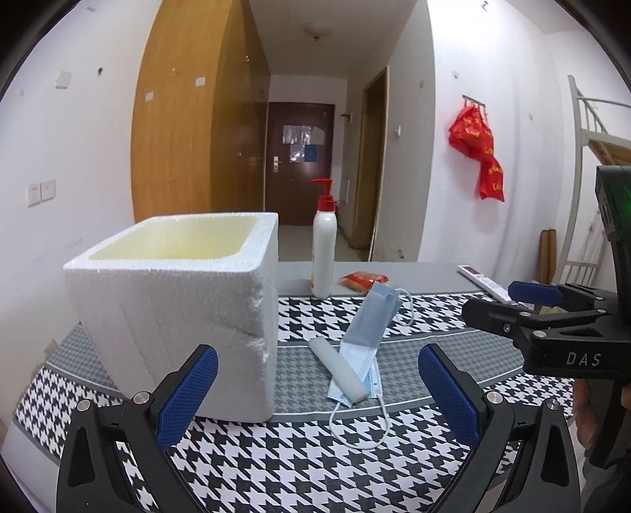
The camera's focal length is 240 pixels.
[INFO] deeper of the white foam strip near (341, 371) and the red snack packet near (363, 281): the red snack packet
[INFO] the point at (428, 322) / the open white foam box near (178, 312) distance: 36 cm
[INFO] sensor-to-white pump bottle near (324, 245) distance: 38 cm
